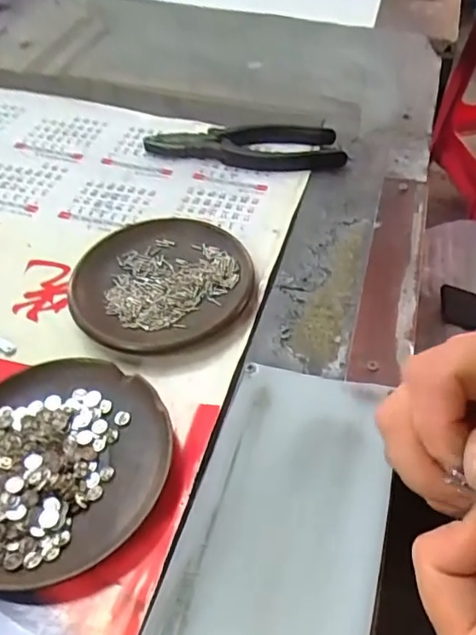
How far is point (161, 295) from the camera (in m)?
0.345
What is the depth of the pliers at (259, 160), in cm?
45.5
